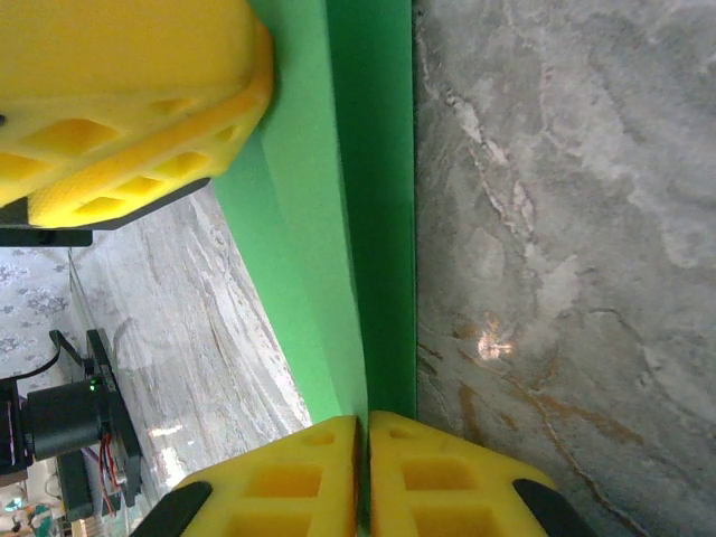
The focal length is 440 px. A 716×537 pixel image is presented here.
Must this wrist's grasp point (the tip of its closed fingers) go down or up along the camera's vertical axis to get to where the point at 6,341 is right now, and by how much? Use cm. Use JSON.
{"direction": "down", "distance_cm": 7.1}

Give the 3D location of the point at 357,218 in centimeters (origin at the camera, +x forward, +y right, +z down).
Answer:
(8.6, 0.0, -1.0)

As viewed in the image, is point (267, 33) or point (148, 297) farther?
point (148, 297)

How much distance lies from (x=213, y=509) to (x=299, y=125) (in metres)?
0.067

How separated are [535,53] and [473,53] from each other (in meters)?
0.012

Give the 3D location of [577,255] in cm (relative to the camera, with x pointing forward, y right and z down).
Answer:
(6.3, 3.1, -0.2)

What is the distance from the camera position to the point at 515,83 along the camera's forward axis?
6.8 cm

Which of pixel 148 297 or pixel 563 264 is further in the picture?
pixel 148 297

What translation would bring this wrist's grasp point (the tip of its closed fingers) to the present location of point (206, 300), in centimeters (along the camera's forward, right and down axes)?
(9.5, -6.7, -2.2)

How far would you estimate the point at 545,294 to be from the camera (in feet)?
0.220

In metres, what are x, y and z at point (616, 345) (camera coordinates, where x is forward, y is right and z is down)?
(0.060, 0.035, 0.010)

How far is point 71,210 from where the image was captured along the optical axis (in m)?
0.094

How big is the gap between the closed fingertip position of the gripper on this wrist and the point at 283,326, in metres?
0.047

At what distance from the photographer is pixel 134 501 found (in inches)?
14.95

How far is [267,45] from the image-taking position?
3.09 inches

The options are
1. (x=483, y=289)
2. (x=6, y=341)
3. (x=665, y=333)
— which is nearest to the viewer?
(x=665, y=333)

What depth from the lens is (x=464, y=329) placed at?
0.262ft

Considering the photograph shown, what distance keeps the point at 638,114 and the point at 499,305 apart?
34 millimetres

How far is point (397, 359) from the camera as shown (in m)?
0.089

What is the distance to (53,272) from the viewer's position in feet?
2.068

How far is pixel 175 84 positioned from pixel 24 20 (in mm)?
18

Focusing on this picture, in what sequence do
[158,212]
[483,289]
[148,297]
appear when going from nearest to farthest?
[483,289] → [158,212] → [148,297]

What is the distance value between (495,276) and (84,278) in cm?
57.2

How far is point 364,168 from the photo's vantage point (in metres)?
0.084

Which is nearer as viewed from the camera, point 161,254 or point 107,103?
point 107,103

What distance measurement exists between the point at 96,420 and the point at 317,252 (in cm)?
40.9

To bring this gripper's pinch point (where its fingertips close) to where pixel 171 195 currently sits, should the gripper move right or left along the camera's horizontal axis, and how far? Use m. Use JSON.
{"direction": "left", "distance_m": 0.047}
